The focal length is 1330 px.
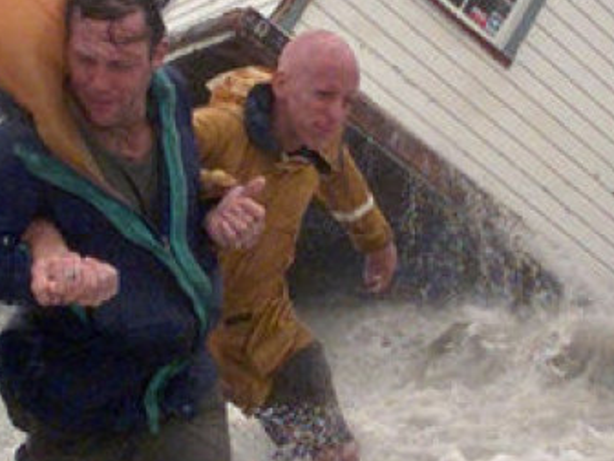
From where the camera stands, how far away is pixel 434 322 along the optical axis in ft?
33.4

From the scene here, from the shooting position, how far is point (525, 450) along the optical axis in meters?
6.68

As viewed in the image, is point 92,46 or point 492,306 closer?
point 92,46

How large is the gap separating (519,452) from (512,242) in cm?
398

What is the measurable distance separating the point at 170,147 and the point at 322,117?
0.83 metres

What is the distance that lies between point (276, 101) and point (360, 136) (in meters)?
5.62

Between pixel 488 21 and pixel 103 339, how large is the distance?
7.91 meters

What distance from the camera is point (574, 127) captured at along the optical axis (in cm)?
1105

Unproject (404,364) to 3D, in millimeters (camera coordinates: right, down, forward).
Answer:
(667, 916, 9047)

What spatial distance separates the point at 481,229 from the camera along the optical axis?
10346 millimetres

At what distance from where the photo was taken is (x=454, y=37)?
10648 millimetres

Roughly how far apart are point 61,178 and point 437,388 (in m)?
5.34

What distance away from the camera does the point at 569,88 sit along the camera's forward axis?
36.3 feet

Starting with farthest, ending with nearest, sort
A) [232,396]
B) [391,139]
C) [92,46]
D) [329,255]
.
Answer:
[329,255] → [391,139] → [232,396] → [92,46]

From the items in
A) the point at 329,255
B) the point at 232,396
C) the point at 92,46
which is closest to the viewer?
the point at 92,46

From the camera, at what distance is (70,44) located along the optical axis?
132 inches

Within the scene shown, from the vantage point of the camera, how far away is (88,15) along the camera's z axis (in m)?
3.33

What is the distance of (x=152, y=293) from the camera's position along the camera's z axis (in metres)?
3.47

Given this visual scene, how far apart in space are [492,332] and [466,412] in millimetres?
1654

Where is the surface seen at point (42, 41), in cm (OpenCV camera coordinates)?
(-65, -47, 332)

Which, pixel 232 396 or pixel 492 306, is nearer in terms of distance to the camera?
pixel 232 396

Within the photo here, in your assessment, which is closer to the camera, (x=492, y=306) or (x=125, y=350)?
(x=125, y=350)

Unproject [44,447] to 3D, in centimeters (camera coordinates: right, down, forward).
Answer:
(-74, 61, 381)
